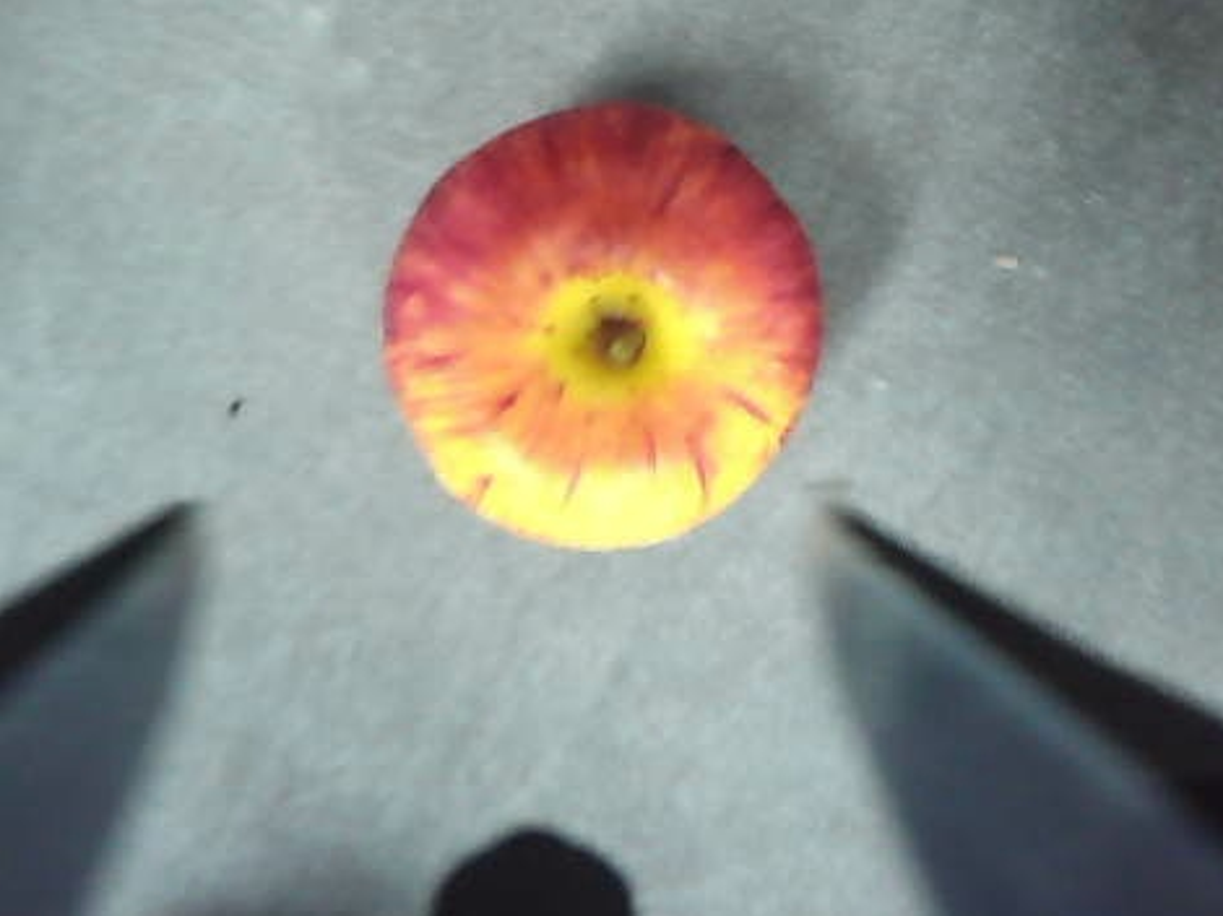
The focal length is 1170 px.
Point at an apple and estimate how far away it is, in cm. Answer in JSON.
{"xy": [604, 313], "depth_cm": 17.7}
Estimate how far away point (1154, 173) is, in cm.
22.0
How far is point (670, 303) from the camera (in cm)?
17.5
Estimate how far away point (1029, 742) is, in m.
0.090
